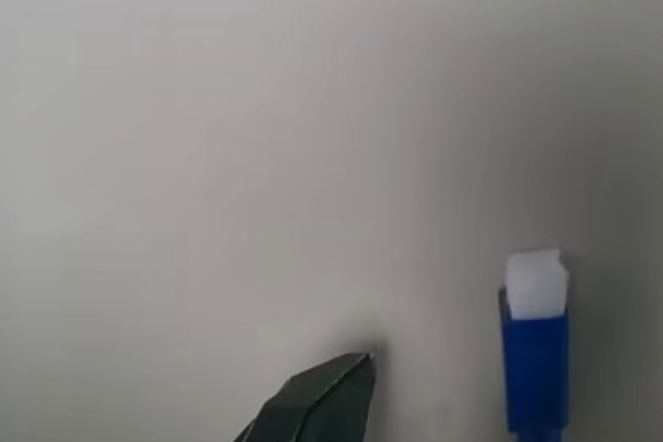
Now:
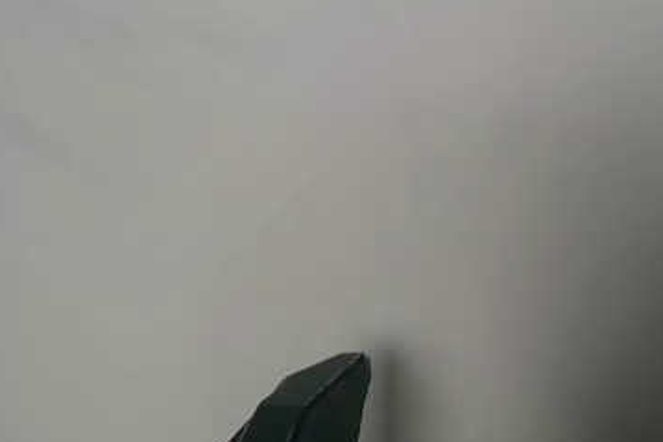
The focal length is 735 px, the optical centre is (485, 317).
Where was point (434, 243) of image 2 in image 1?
out of view
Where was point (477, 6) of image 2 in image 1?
out of view
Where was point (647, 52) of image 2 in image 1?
out of view
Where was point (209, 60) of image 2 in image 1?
out of view
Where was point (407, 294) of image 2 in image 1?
out of view
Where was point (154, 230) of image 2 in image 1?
out of view
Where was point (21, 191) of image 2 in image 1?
out of view
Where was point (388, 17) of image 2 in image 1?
out of view
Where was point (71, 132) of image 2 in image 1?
out of view
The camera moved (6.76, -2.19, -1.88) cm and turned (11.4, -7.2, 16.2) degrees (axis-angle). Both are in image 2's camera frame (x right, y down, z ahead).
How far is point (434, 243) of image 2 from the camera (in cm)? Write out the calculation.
In image 1: out of view, so can't triangulate
Depth by eye ~ 13.3 cm
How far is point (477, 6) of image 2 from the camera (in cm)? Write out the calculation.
In image 1: out of view, so can't triangulate
Depth by eye ~ 12.1 cm
